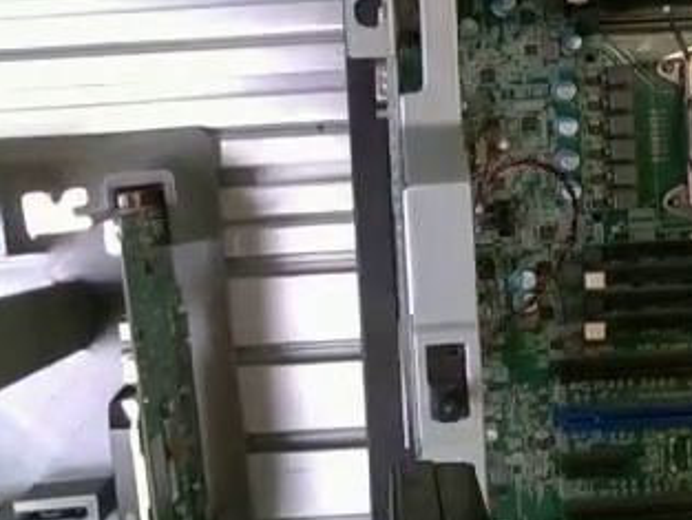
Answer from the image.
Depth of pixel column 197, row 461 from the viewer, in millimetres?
366 millimetres

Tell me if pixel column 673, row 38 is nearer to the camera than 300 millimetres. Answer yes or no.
no

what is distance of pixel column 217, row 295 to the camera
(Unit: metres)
0.386 metres

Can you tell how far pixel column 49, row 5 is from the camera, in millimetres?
387 millimetres

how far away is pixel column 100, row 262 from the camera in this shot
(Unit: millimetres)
381 millimetres

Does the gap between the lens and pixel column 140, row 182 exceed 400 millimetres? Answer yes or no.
no

